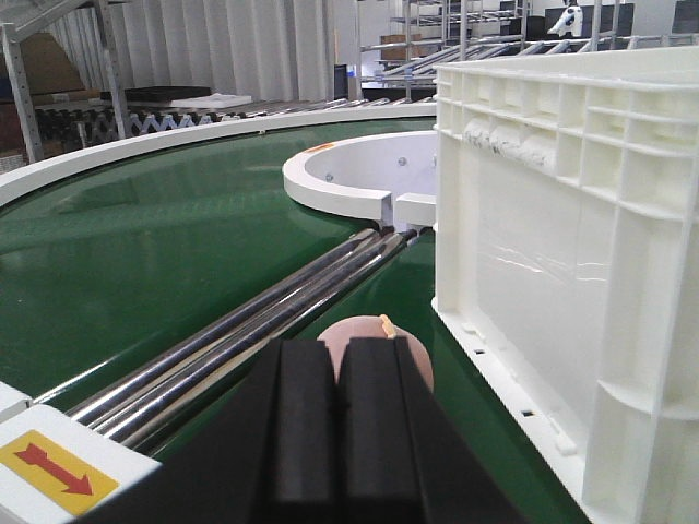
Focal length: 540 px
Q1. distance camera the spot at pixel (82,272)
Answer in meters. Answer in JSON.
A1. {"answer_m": 0.646}

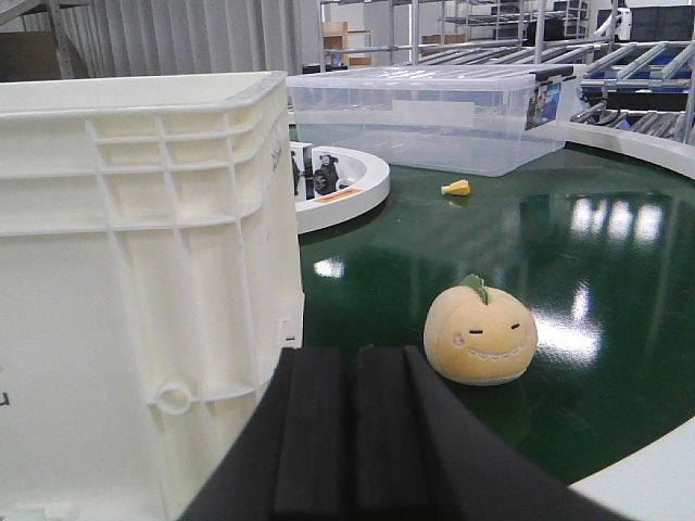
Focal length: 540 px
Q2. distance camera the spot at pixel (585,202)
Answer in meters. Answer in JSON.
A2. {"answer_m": 0.815}

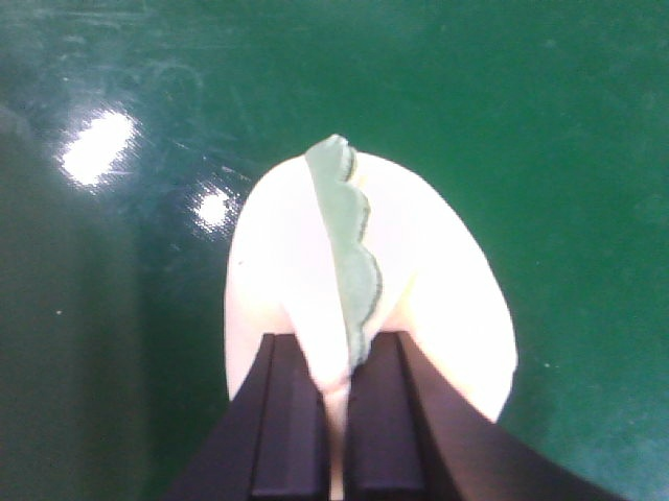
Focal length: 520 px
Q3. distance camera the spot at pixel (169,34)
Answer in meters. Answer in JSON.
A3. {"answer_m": 0.201}

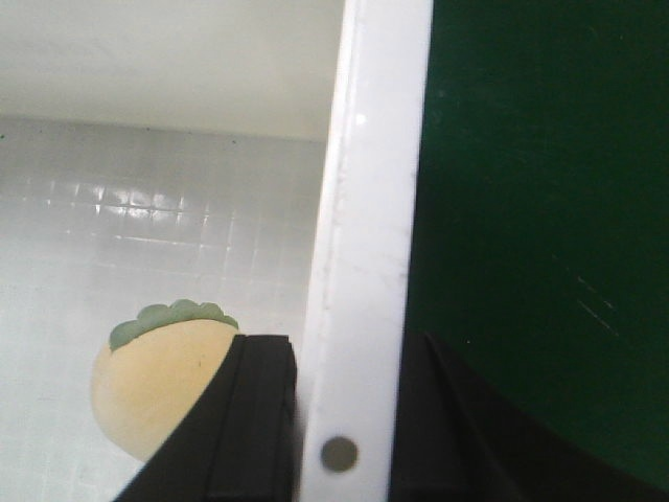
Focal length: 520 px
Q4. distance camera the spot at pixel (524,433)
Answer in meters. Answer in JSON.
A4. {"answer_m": 0.079}

